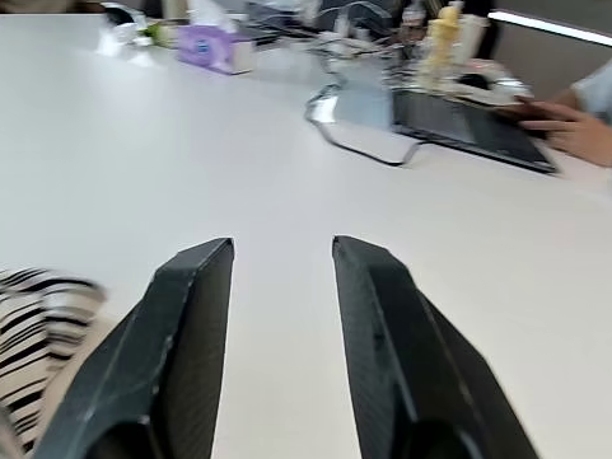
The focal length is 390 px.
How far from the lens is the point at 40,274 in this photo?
8.52 inches

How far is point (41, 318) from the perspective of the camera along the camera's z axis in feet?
0.621

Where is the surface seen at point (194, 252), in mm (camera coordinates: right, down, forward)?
(-25, 5, 85)

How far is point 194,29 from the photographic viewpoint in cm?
71.0

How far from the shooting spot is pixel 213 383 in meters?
0.074

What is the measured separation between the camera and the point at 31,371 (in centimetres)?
17.2

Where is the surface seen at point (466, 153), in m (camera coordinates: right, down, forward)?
(0.252, -0.121, 0.621)

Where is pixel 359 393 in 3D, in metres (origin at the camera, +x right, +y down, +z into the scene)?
(0.010, 0.031, 0.073)

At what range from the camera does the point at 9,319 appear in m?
0.186

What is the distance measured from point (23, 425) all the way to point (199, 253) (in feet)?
0.452

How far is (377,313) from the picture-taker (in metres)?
0.067

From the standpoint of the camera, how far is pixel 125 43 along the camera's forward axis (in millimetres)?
752

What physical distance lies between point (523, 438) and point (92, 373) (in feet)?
0.205

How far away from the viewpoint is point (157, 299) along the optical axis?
66mm
